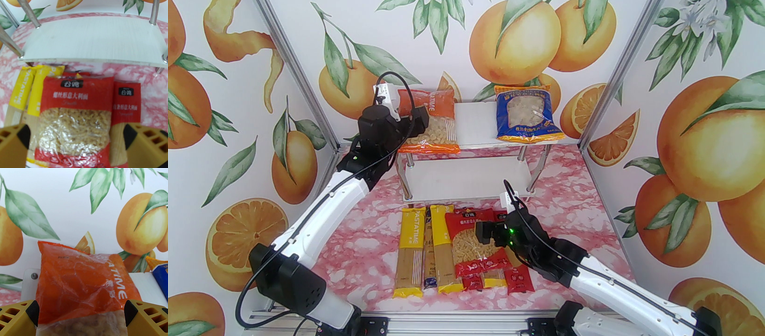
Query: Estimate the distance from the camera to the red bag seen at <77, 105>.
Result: ~218 millimetres
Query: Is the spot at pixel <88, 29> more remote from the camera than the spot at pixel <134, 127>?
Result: Yes
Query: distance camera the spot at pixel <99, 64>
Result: ~332 millimetres
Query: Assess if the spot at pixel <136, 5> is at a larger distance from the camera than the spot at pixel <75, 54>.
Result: Yes
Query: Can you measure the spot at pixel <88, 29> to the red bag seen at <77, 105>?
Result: ~233 millimetres
